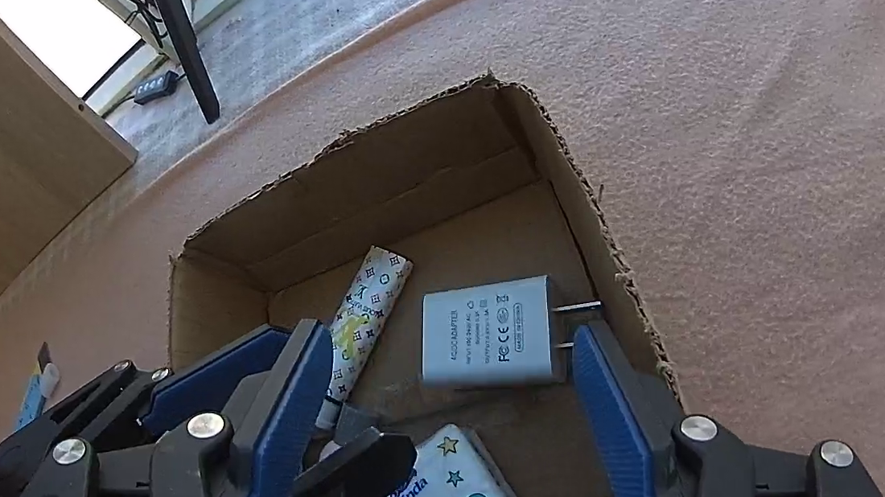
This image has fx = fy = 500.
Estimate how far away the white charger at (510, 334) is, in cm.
16.7
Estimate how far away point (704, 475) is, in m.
0.06
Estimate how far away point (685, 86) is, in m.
0.20
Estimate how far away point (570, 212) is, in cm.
17.7
